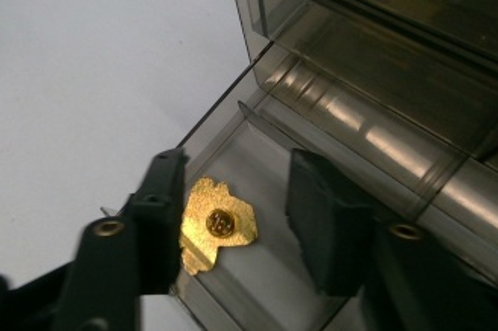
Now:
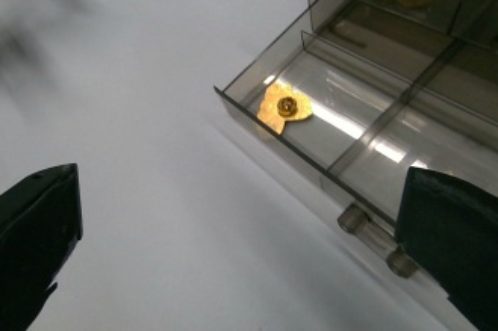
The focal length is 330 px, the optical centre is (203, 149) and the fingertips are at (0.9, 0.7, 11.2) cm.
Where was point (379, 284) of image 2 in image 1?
out of view
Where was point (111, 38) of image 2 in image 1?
out of view
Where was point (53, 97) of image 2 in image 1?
out of view
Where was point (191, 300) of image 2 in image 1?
out of view
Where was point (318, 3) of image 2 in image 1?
[262, 59]
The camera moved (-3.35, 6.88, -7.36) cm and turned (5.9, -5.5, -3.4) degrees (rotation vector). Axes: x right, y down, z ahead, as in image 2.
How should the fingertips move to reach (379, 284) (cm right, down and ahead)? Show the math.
In image 1: out of view, so can't triangulate
Depth by eye ≈ 14.5 cm
Right of the camera = (x - centre x) · depth / focal length = (379 - 203) · 14.5 / 330 = 7.7 cm
Down from the camera = (y - centre y) · depth / focal length = (284 - 149) · 14.5 / 330 = 5.9 cm
Offset = (right, down, depth) - fingertips = (7.7, 5.9, 14.5) - (0.9, 0.7, 11.2) = (6.8, 5.2, 3.3) cm
Would closing now pinch that exact spot? no
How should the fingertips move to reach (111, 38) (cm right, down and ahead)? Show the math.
In image 1: out of view, so can't triangulate
Depth by eye ≈ 30.3 cm
Right of the camera = (x - centre x) · depth / focal length = (111 - 203) · 30.3 / 330 = -8.4 cm
Down from the camera = (y - centre y) · depth / focal length = (38 - 149) · 30.3 / 330 = -10.2 cm
Offset = (right, down, depth) - fingertips = (-8.4, -10.2, 30.3) - (0.9, 0.7, 11.2) = (-9.3, -10.9, 19.1) cm
Would closing now pinch that exact spot? no
